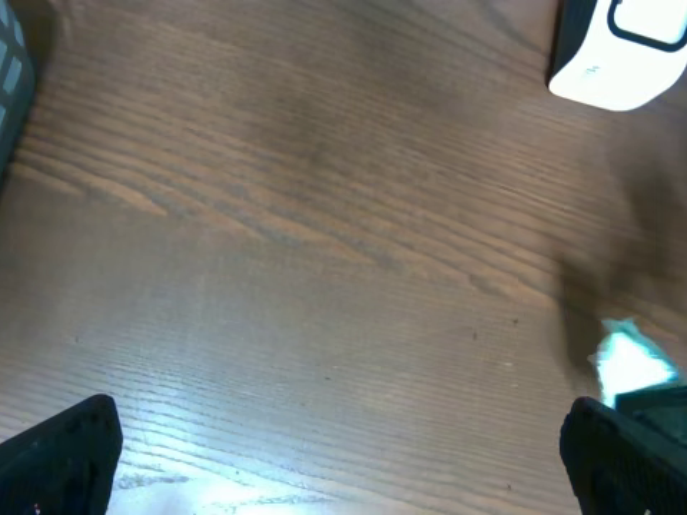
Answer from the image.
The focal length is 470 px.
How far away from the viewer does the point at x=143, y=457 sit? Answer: 33 centimetres
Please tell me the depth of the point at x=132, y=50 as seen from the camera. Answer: 35 centimetres
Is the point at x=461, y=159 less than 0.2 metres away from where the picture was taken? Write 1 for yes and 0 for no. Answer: 0
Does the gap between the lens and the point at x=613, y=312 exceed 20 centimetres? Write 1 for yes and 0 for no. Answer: 1
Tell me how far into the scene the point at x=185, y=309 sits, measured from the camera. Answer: 34 centimetres
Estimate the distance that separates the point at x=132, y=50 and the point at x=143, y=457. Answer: 30 centimetres
